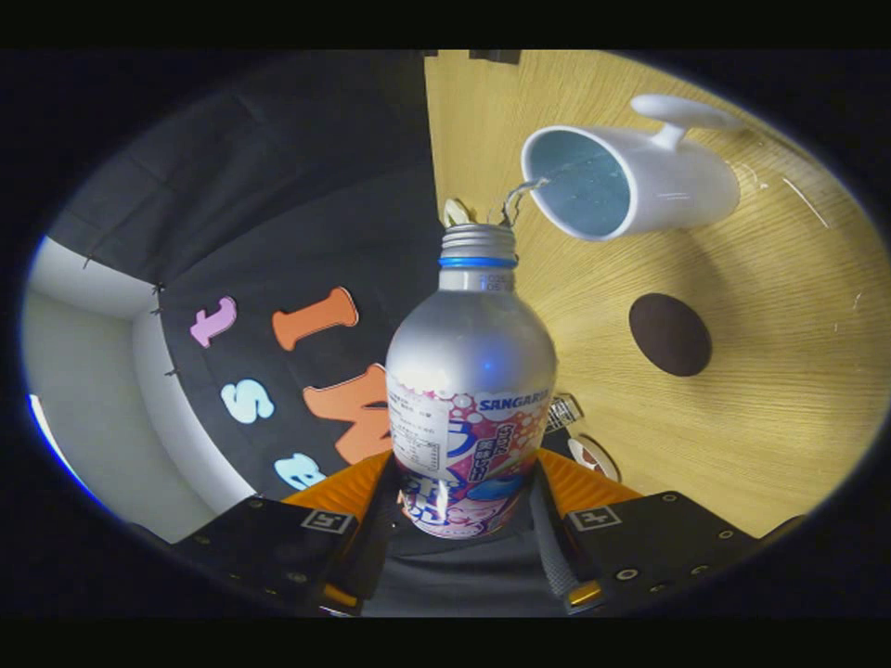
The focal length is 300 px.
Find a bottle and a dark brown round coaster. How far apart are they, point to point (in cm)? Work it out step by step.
Bottle: at (471, 355), depth ≈ 9.1 cm
Dark brown round coaster: at (669, 330), depth ≈ 18.1 cm
Offset across the image ≈ 15.5 cm
Depth offset = 18.1 - 9.1 = 9.0 cm
Total distance = √(offset across the image² + depth offset²) = √(15.5² + 9.0²) = 17.9 cm
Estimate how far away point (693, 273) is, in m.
0.13
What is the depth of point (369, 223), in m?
0.74
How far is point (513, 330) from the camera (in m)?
0.10
